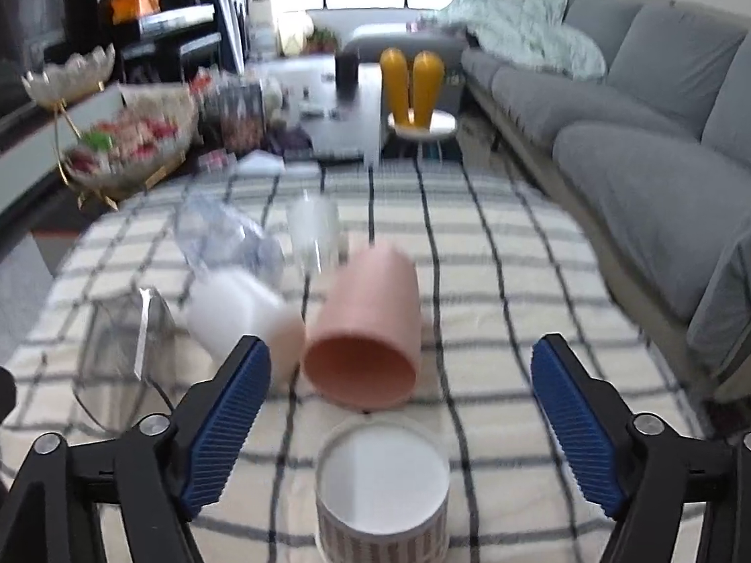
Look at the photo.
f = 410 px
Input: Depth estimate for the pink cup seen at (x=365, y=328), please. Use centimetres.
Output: 22.7 centimetres or so.
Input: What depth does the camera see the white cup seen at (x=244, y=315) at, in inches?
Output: Depth: 9.6 inches.
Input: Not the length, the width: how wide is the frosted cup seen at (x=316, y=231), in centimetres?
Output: My estimate is 4.8 centimetres.
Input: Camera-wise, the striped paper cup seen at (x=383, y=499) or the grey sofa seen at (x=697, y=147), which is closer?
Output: The nearer one is the striped paper cup.
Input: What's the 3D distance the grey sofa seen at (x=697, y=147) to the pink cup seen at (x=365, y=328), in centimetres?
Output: Estimated: 125.3 centimetres.
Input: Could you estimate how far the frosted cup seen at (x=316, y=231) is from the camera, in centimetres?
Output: It's roughly 36.4 centimetres from the lens.
